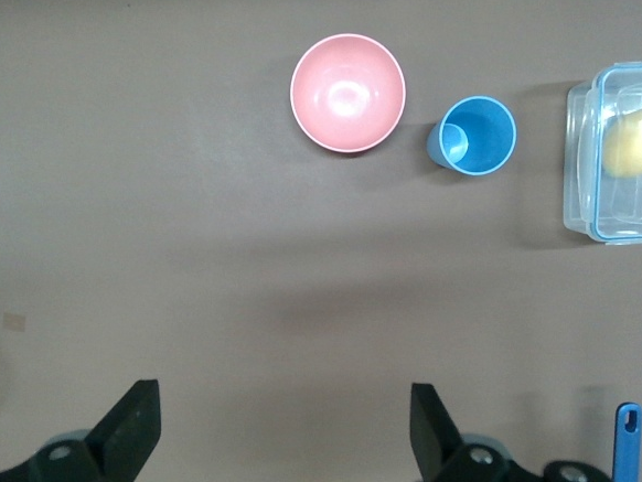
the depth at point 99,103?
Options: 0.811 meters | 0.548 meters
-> 0.548 meters
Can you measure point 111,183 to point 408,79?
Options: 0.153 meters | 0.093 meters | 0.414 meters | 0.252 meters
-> 0.414 meters
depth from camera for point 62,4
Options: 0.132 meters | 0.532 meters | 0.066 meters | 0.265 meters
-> 0.532 meters
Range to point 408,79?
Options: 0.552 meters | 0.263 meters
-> 0.552 meters
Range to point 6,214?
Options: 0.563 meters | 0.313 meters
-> 0.563 meters
